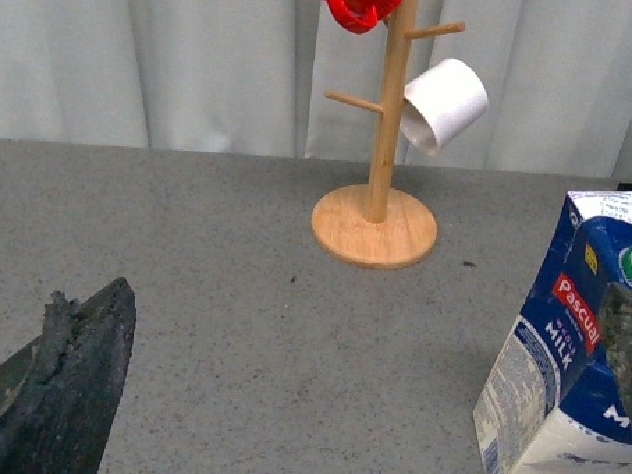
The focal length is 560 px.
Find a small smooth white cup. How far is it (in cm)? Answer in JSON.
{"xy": [446, 98], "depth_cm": 49.5}
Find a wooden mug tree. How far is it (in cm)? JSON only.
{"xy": [372, 225], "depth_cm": 56.8}
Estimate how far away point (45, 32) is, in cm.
61.8
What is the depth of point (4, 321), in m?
0.452
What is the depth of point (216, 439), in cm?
37.6
